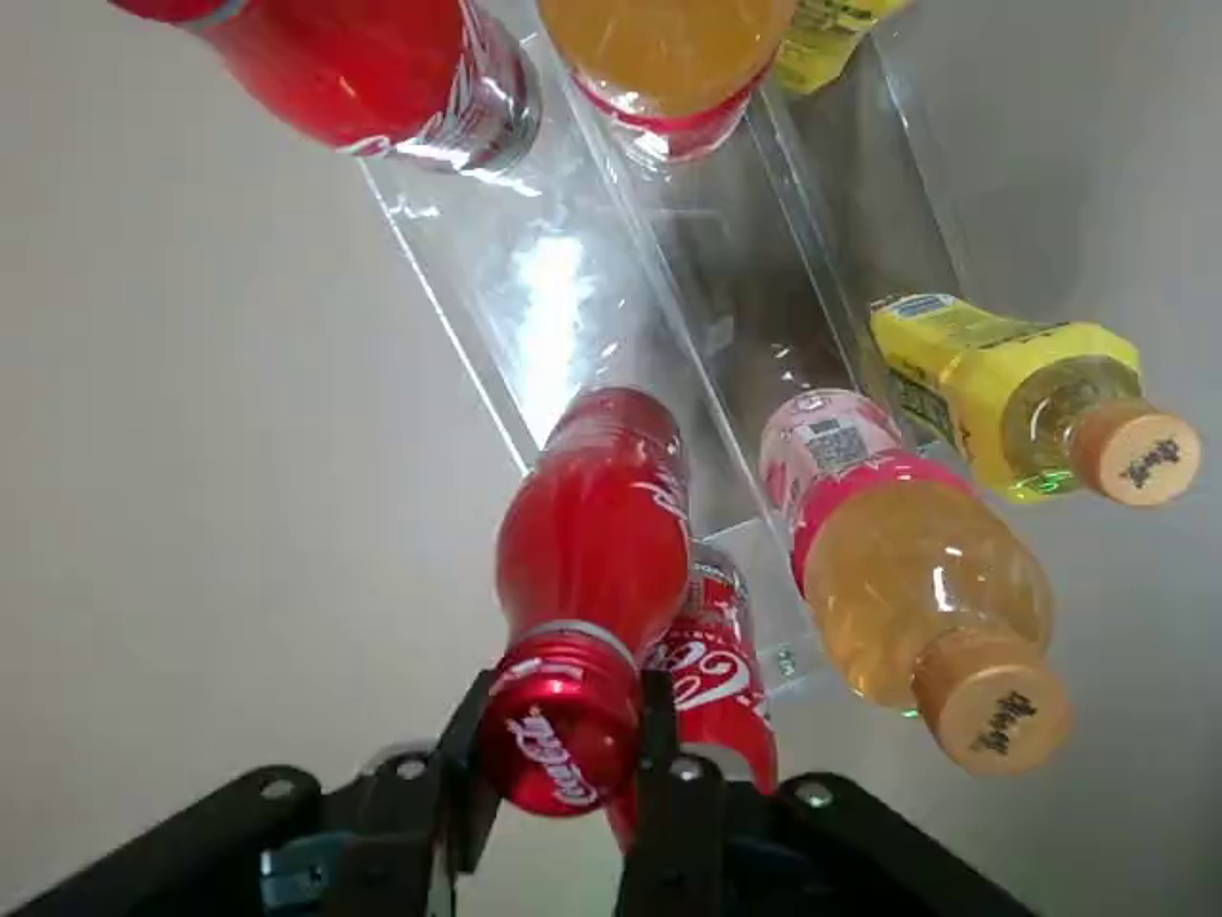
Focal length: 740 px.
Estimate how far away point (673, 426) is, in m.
0.27
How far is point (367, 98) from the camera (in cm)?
14.8
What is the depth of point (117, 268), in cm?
44.6
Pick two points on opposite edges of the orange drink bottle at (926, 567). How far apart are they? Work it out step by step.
Physical size ≈ 6.8 cm
Opposite edges: (832, 662), (987, 507)
Size in the image = √((987 - 832)² + (662 - 507)²) = 219 px
